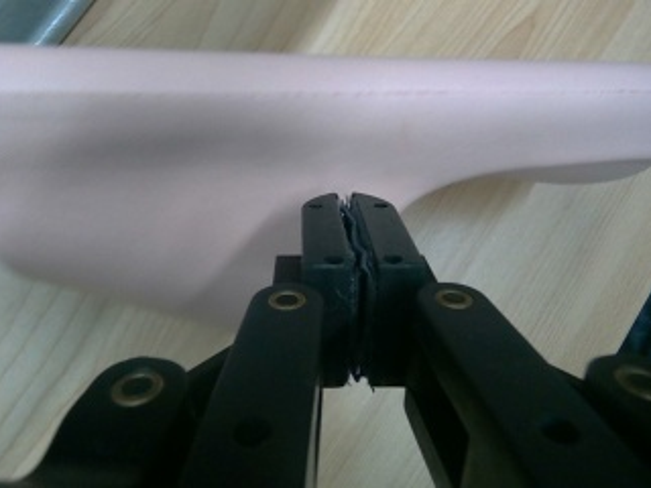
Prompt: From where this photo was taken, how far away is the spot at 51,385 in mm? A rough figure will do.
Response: 177

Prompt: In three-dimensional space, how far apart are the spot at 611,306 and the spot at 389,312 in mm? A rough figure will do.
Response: 175

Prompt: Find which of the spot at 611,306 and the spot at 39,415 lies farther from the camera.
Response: spot at 611,306

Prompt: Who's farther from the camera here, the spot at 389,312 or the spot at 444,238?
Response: spot at 444,238

